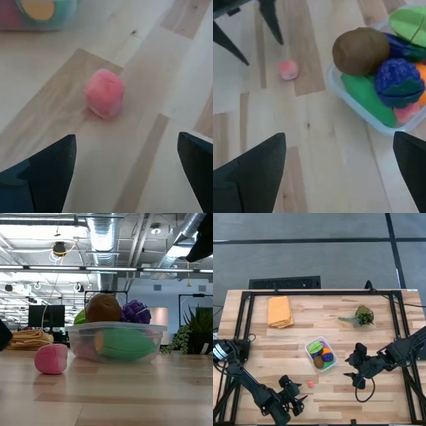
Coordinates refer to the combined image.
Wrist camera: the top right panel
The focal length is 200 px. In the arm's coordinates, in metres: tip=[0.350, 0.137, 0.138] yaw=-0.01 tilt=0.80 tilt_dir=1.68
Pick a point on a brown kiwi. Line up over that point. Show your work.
Brown kiwi: at (361, 51)
Where the gripper would land: (345, 172)
Error right in the picture ≈ 0.024 m
Error up in the picture ≈ 0.115 m
Picture right, in the arm's axes = (cos(yaw), sin(yaw)) = (cos(-0.01), sin(-0.01)) = (1.000, -0.010)
Picture up, in the arm's axes = (-sin(yaw), cos(yaw)) = (0.010, 1.000)
Move = error right * picture right + error up * picture up = 0.024 * (1.000, -0.010) + 0.115 * (0.010, 1.000) = (0.025, 0.115) m
Target = tip + move = (0.350, 0.137) + (0.025, 0.115) = (0.375, 0.252) m
Length of the move = sqrt(0.025^2 + 0.115^2) = 0.118 m
Lined up to begin with (within 0.02 m)? 0.118 >= 0.02, so no
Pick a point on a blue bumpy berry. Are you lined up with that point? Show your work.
Blue bumpy berry: at (399, 78)
Where the gripper would land: (345, 172)
Error right in the picture ≈ 0.056 m
Error up in the picture ≈ 0.075 m
Picture right, in the arm's axes = (cos(yaw), sin(yaw)) = (cos(-0.01), sin(-0.01)) = (1.000, -0.010)
Picture up, in the arm's axes = (-sin(yaw), cos(yaw)) = (0.010, 1.000)
Move = error right * picture right + error up * picture up = 0.056 * (1.000, -0.010) + 0.075 * (0.010, 1.000) = (0.057, 0.074) m
Target = tip + move = (0.350, 0.137) + (0.057, 0.074) = (0.407, 0.211) m
Length of the move = sqrt(0.057^2 + 0.074^2) = 0.093 m
Lined up (within 0.02 m)? 0.093 >= 0.02, so no
